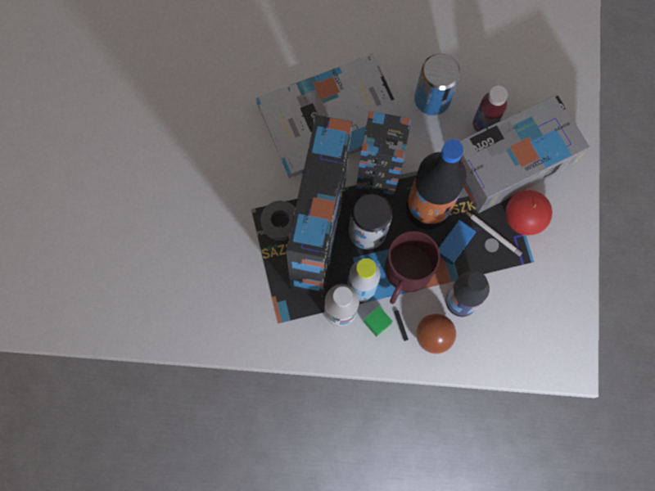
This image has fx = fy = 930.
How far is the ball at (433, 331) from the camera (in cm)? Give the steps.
Real span ~ 6.5 cm
Endpoints: (421, 319), (450, 348)
Span in the image = sqrt((450 - 421)**2 + (348 - 319)**2) = 41 px
Distance from the camera = focal length * real span / span in the image = 930 * 6.5 / 41 = 147.4 cm
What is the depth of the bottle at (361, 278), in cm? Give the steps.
Real span ~ 4.7 cm
Endpoints: (348, 274), (376, 284)
Span in the image = sqrt((376 - 348)**2 + (284 - 274)**2) = 30 px
Distance from the camera = focal length * real span / span in the image = 930 * 4.7 / 30 = 145.7 cm
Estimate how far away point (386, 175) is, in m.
1.52
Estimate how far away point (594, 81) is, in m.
1.68
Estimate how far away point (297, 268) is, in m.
1.40
